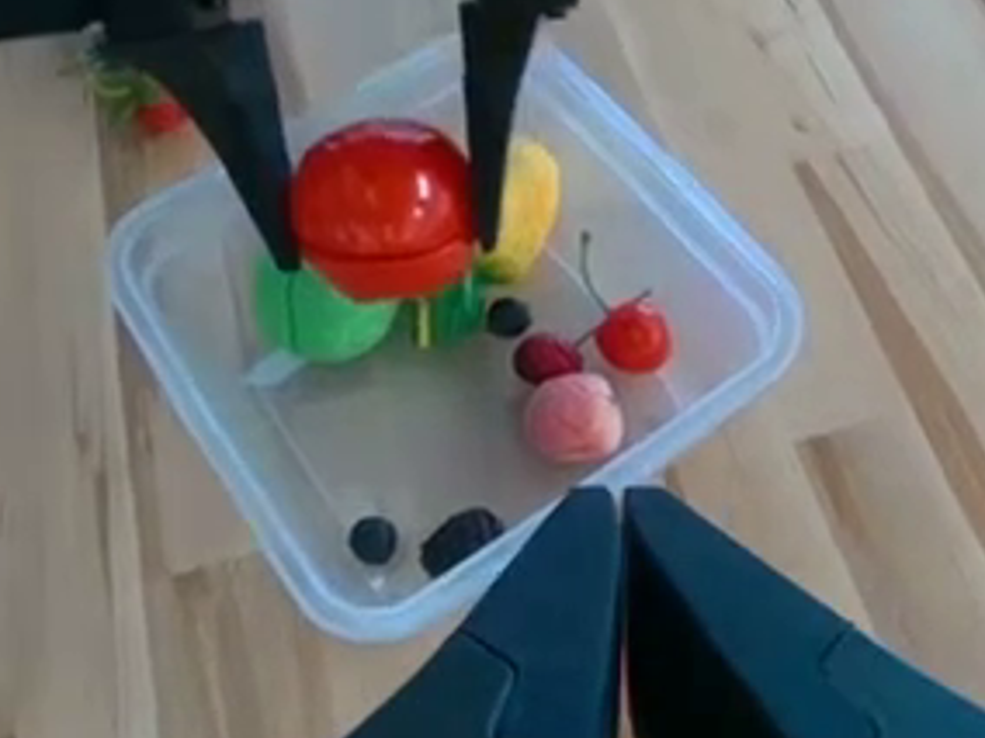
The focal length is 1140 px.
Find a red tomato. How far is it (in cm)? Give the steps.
Position in the image: (379, 185)
Opposite edges: (374, 121), (388, 297)
Size in the image = √((388 - 374)² + (297 - 121)²) = 177 px
Actual size ≈ 5.0 cm
Distance from the camera = focal length × actual size / size in the image = 1140 × 5.0 / 177 = 32.2 cm
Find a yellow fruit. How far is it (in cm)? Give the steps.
Position in the image: (542, 181)
Opposite edges: (505, 281), (543, 151)
Size in the image = √((543 - 505)² + (281 - 151)²) = 135 px
Actual size ≈ 4.8 cm
Distance from the camera = focal length × actual size / size in the image = 1140 × 4.8 / 135 = 40.5 cm
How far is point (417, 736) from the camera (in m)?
0.06
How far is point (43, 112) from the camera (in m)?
0.47
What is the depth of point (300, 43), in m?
0.48
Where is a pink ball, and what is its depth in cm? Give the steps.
Position in the image: (574, 414)
Opposite edges: (524, 426), (620, 412)
Size in the image = √((620 - 524)² + (426 - 412)²) = 97 px
Actual size ≈ 3.2 cm
Distance from the camera = focal length × actual size / size in the image = 1140 × 3.2 / 97 = 37.6 cm
